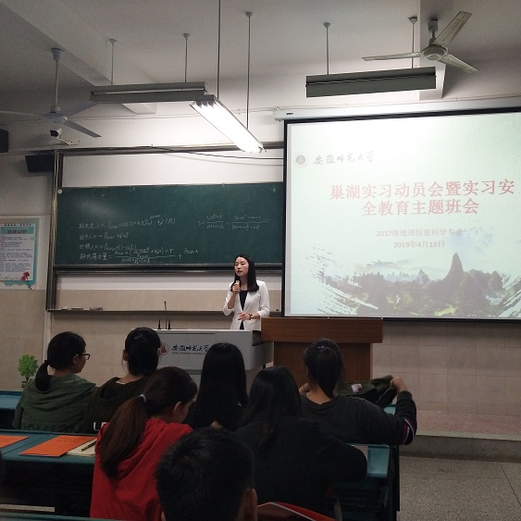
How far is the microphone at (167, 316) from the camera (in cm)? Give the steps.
Opposite edges: (166, 301), (168, 329)
True span across the line of sight ≈ 28.6 cm
Apparent span = √((168 − 166)² + (329 − 301)²) = 28 px
Focal length ≈ 530 px
Depth = focal length × true span / apparent span = 530 × 28.6 / 28 = 541.4 cm
